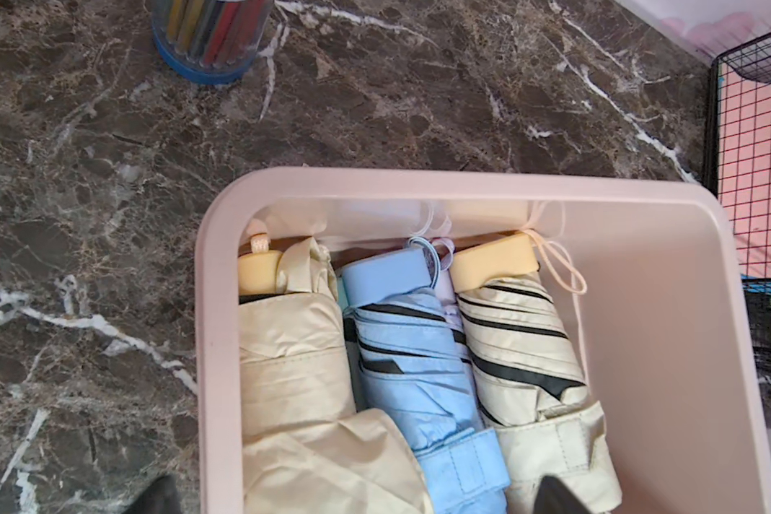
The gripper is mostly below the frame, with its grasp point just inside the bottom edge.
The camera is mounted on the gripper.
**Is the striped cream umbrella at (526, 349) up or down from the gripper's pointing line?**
down

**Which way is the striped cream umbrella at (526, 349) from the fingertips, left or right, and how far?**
right by 9.9cm

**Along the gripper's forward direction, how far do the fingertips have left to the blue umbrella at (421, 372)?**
13.7cm

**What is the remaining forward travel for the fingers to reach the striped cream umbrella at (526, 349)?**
15.9cm

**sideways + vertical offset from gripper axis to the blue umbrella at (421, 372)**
right by 3.5cm, then down by 9.4cm

